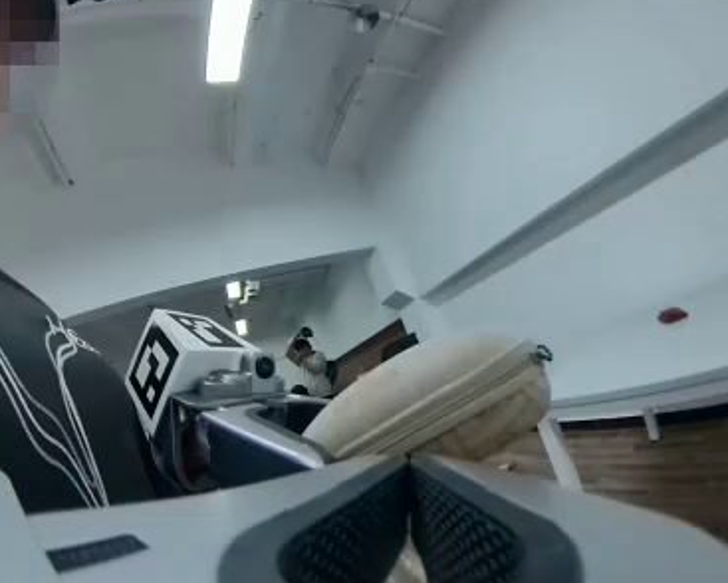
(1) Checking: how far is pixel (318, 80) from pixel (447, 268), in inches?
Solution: About 73.0 in, straight-line.
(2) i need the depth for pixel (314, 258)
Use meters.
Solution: The depth is 2.568 m.
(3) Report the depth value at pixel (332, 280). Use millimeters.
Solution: Estimated at 4496 mm.
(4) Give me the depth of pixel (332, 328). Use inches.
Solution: I'd estimate 196.9 in.
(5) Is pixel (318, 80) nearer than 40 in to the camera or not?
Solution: nope
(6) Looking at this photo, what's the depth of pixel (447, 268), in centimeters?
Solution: I'd estimate 229.7 cm.
